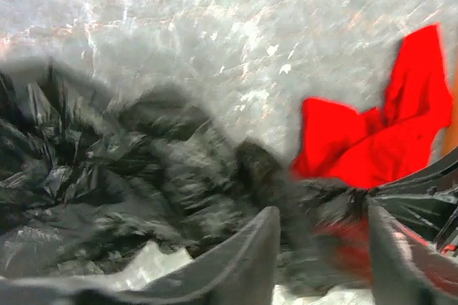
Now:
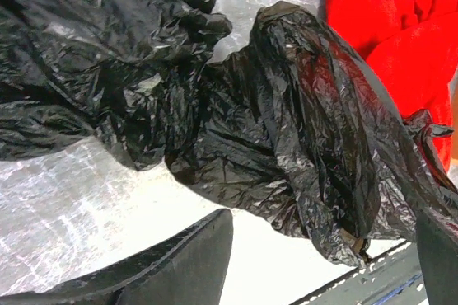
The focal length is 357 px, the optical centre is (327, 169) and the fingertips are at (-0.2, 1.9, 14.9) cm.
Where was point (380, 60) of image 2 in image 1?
[347, 162]
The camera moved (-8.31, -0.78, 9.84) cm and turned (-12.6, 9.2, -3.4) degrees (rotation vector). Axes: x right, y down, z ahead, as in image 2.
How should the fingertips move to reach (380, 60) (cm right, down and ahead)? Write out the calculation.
Same point in image 1: (347, 162)
Lens distortion: small
Without the rotation = (347, 162) rotated by (12.6, -9.2, 3.4) degrees = (292, 81)
Parallax in x = 292 - 380 = -88 px
Pixels from centre = 292 - 327 = -35 px
Depth = (focal length · move right - pixels from centre · move ahead) / parallax = (357 · (-8.31) - (-35) · 9.84) / (-88) = (-2966.67 - (-344.4)) / (-88) = -2622.27 / (-88) = 29.8 cm
Right of the camera = (x - centre x) · depth / focal length = (380 - 327) · 29.8 / 357 = 4.4 cm
Down from the camera = (y - centre y) · depth / focal length = (60 - 169) · 29.8 / 357 = -9.1 cm
From the fingertips = (right, down, depth) - fingertips = (4.4, -9.1, 29.8) - (-0.2, 1.9, 14.9) = (4.6, -11.0, 14.9) cm
Between the fingers? no
